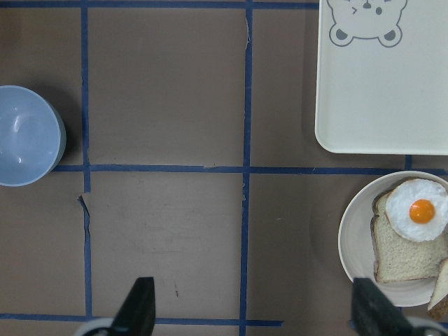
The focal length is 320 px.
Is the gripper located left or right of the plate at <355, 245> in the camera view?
left
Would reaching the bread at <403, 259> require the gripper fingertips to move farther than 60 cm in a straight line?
No
